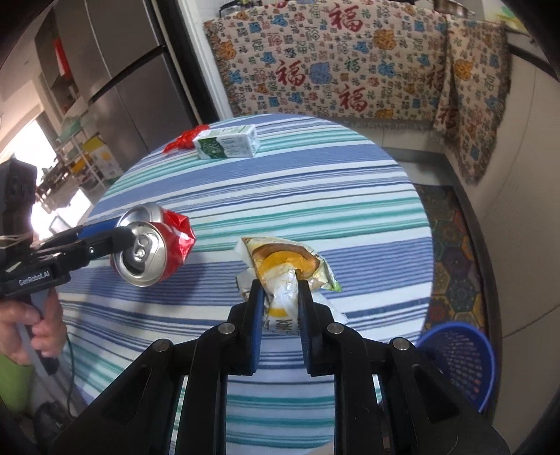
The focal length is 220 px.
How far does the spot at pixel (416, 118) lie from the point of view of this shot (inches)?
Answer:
The camera is 28 in from the spot at pixel (416, 118).
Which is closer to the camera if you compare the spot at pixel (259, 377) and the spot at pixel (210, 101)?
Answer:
Pretty sure it's the spot at pixel (259, 377).
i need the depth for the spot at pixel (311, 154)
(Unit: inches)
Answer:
Close to 13 in.
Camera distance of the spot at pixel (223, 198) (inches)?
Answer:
12 in from the camera.
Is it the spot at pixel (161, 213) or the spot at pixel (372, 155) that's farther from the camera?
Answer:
The spot at pixel (372, 155) lies farther out.
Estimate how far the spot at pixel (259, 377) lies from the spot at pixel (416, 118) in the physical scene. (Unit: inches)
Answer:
Just about 41 in.
